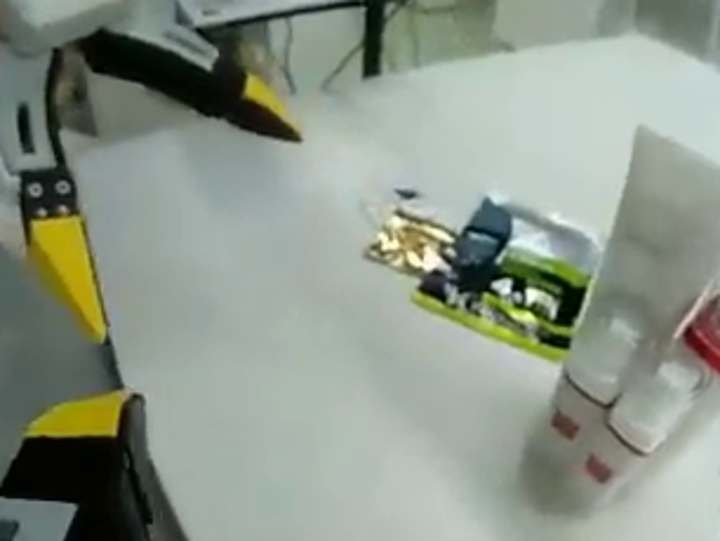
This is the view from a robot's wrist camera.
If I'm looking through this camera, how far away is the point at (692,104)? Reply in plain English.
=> From where the picture was taken, the point at (692,104) is about 25.8 inches away.
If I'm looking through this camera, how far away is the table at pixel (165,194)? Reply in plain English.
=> From where the picture was taken, the table at pixel (165,194) is about 17.9 inches away.
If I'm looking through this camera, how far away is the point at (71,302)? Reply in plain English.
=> From where the picture was taken, the point at (71,302) is about 6.6 inches away.
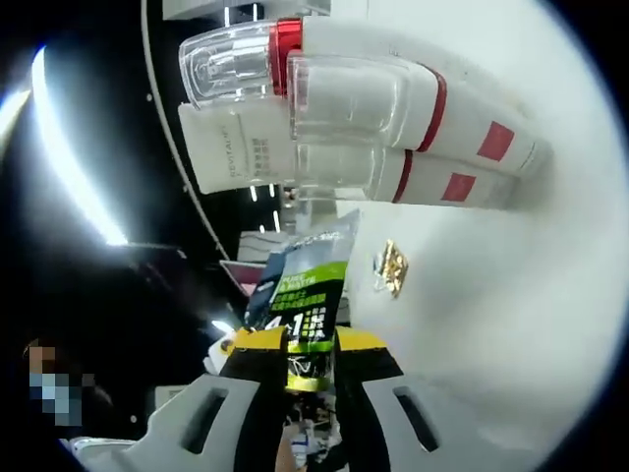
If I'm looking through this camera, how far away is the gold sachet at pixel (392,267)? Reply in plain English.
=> From where the picture was taken, the gold sachet at pixel (392,267) is about 10.5 inches away.
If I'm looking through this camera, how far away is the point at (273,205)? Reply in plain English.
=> From where the picture was taken, the point at (273,205) is about 202.4 inches away.
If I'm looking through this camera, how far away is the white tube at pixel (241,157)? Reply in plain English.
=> From where the picture was taken, the white tube at pixel (241,157) is about 4.0 inches away.
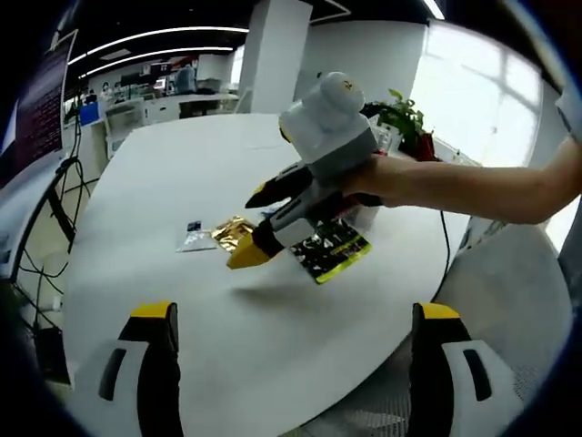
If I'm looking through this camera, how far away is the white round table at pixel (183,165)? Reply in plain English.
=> From where the picture was taken, the white round table at pixel (183,165) is about 15.9 inches away.
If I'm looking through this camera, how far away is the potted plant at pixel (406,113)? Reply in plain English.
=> From where the picture was taken, the potted plant at pixel (406,113) is about 32.4 inches away.
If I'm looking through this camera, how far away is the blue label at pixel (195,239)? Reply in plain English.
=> From where the picture was taken, the blue label at pixel (195,239) is about 9.6 inches away.
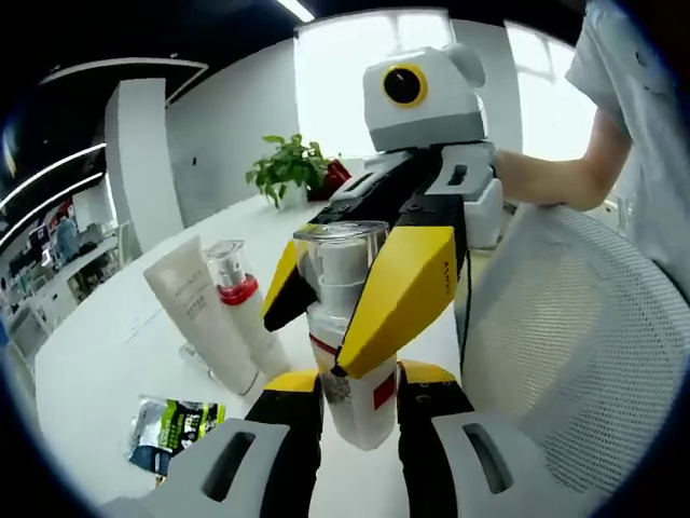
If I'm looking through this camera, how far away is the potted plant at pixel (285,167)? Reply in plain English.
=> From where the picture was taken, the potted plant at pixel (285,167) is about 33.8 inches away.
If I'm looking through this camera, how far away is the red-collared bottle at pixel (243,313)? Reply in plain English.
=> From where the picture was taken, the red-collared bottle at pixel (243,313) is about 7.5 inches away.
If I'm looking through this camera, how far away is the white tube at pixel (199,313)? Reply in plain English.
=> From where the picture was taken, the white tube at pixel (199,313) is about 5.9 inches away.
